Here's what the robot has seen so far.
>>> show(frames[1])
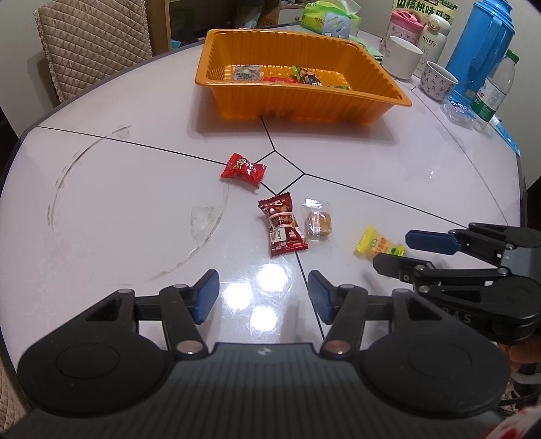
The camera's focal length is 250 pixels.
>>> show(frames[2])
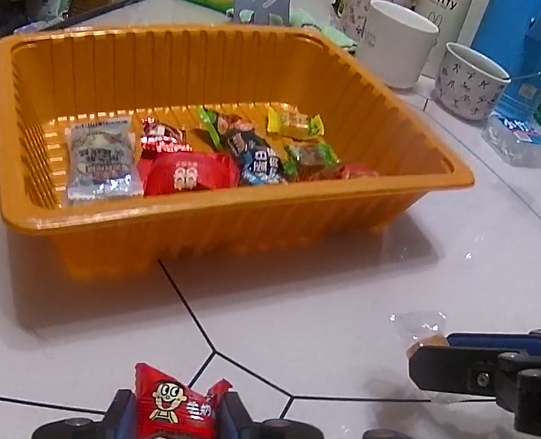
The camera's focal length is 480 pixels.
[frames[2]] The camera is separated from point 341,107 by thirty-eight centimetres.
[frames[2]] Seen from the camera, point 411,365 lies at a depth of twenty centimetres.
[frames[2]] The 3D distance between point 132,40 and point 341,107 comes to seventeen centimetres.
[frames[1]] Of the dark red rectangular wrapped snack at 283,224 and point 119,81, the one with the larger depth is point 119,81.
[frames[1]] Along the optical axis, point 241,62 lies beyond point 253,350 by thirty-three centimetres.
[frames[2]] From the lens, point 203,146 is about thirty-five centimetres away.
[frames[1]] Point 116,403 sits three centimetres from the camera.
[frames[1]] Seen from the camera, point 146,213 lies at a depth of twenty-three centimetres.
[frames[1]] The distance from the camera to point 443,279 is thirteen centimetres.
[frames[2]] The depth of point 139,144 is thirty-four centimetres.
